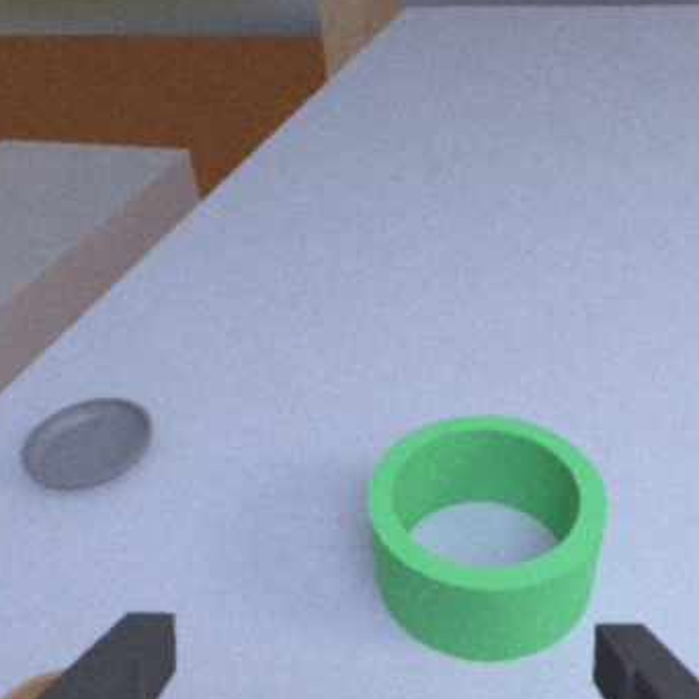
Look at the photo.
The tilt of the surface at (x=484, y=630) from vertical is 0 degrees.
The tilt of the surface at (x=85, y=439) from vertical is 90 degrees.
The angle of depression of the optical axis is 35 degrees.
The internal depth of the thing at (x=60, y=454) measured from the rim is 0.008 m.
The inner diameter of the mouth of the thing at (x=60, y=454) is 0.065 m.
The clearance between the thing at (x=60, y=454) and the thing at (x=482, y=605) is 0.139 m.
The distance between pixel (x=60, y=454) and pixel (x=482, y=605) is 0.255 m.
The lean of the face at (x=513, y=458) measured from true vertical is 0 degrees.
